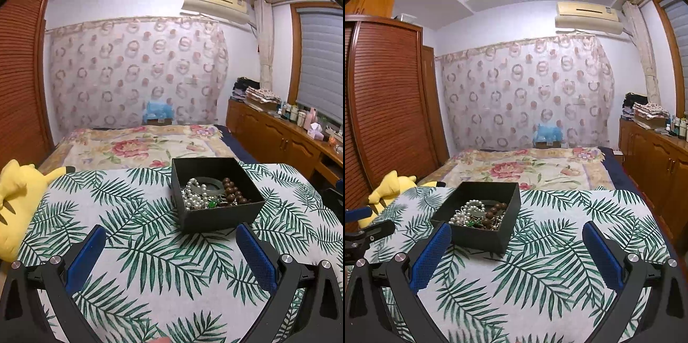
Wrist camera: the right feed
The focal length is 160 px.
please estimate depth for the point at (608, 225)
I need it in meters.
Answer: The point at (608, 225) sits about 0.246 meters away.
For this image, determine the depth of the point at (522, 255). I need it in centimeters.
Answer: Around 22.5 centimeters.
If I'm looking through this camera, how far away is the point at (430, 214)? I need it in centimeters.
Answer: Roughly 33.6 centimeters from the viewpoint.
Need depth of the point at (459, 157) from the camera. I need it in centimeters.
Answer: Around 144.3 centimeters.
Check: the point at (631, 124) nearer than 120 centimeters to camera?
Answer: No.
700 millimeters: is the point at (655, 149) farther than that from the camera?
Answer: Yes.
